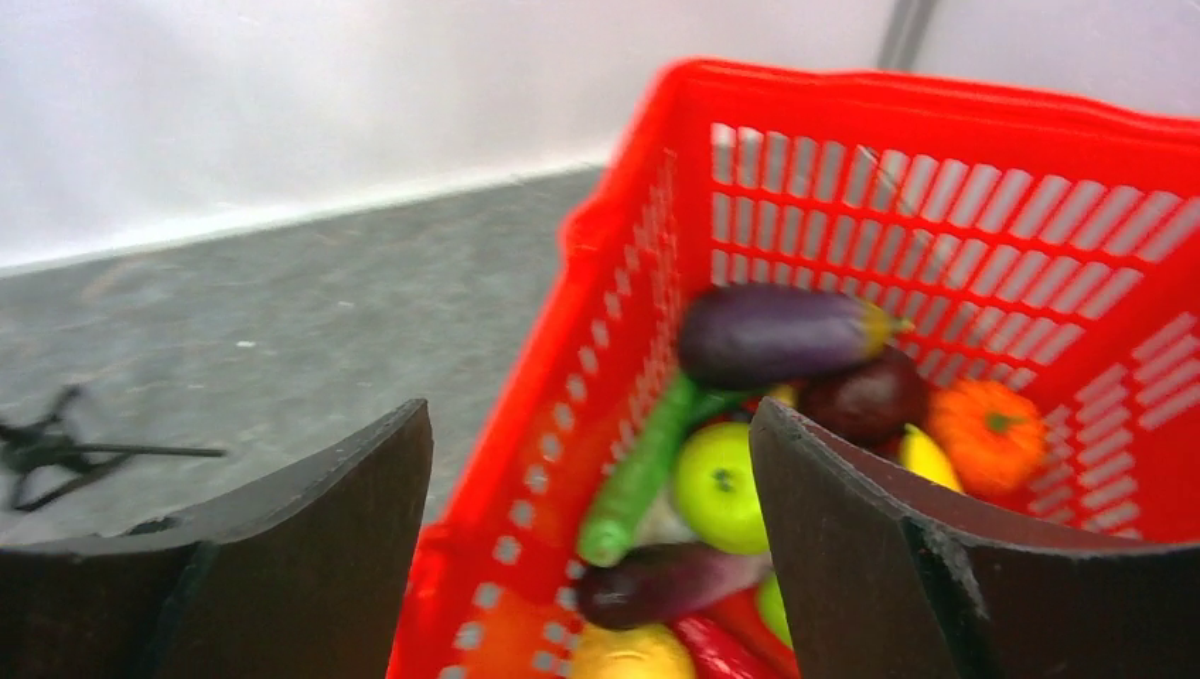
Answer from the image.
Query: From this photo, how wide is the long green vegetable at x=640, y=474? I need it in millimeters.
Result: Best guess: 29mm.
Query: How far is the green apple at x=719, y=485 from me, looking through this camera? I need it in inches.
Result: It's 13.4in away.
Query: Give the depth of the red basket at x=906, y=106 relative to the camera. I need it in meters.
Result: Roughly 0.303m.
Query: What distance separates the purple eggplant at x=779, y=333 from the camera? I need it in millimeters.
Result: Roughly 390mm from the viewpoint.
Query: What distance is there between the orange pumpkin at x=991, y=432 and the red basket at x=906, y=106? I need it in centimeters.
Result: I get 22.3cm.
